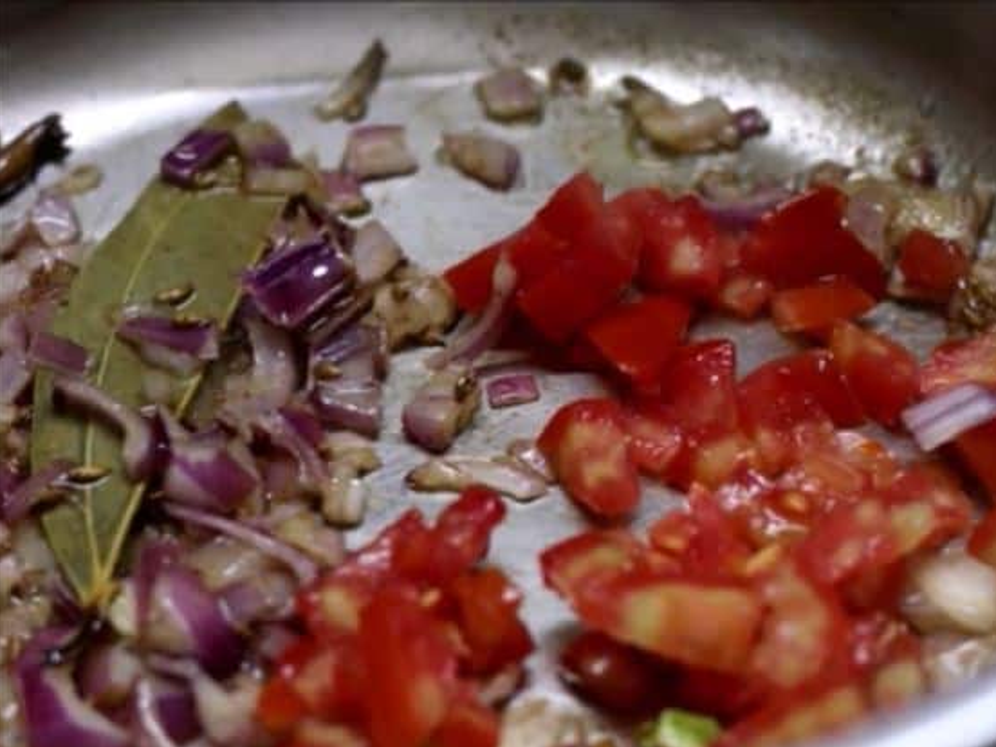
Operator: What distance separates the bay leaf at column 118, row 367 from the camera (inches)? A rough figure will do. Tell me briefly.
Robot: 16 in from the camera.
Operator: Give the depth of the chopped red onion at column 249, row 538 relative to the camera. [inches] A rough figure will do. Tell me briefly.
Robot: It's roughly 15 in from the lens.
